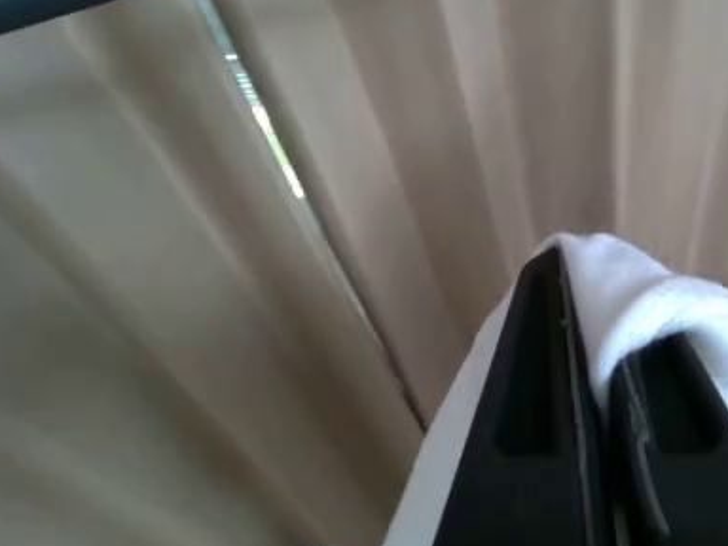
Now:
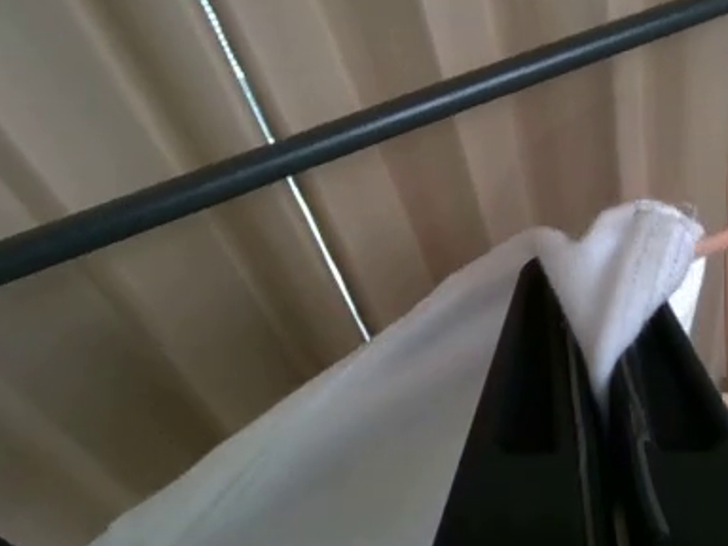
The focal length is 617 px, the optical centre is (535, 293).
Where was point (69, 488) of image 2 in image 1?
out of view
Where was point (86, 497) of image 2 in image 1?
out of view
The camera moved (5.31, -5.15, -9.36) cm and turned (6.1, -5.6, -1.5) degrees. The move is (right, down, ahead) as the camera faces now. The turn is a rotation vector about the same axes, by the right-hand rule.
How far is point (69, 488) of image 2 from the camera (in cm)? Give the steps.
Same point in image 1: out of view, so can't triangulate
Depth ≈ 71.4 cm
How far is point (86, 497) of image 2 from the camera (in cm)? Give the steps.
Same point in image 1: out of view, so can't triangulate
Depth ≈ 73.2 cm
